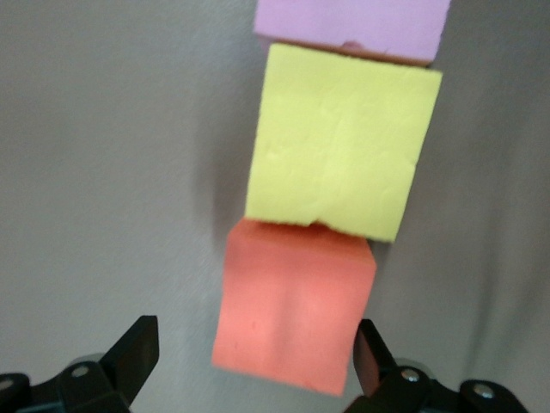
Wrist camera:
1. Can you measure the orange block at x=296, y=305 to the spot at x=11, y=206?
Roughly 7.0 inches.
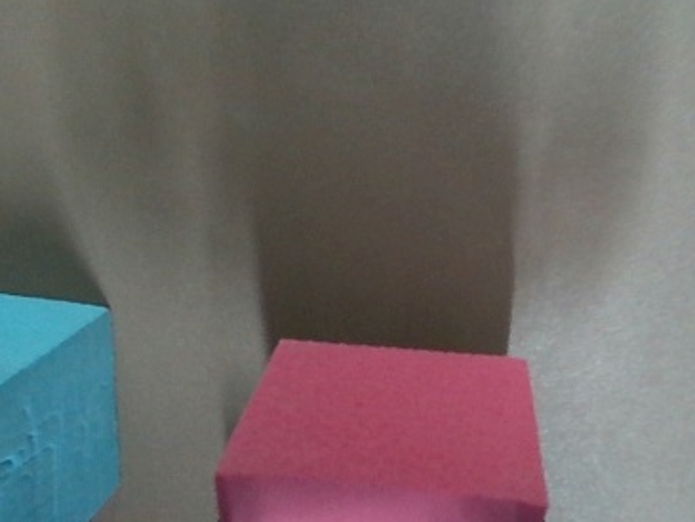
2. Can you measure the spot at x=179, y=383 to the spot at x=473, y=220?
Roughly 3.8 inches.
